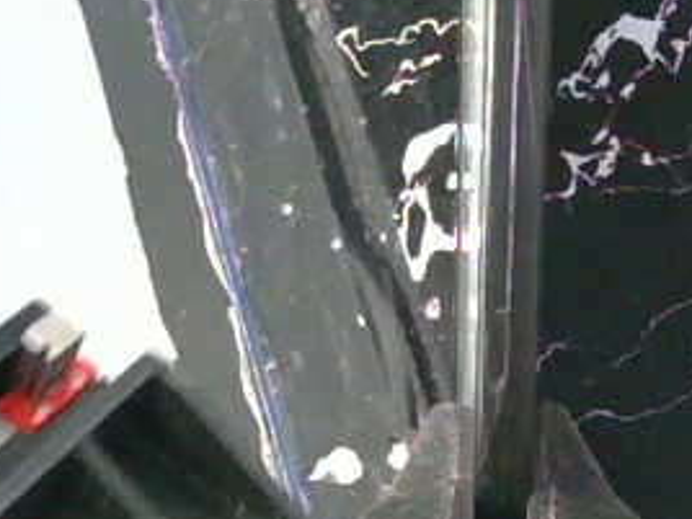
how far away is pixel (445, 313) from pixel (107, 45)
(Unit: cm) roughly 22.8cm
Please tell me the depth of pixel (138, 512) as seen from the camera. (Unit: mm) roughly 177mm
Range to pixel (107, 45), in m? roughly 0.491m
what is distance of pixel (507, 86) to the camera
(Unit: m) roughly 0.097m
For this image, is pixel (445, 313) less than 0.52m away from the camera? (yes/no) yes
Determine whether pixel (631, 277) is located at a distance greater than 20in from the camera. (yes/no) no
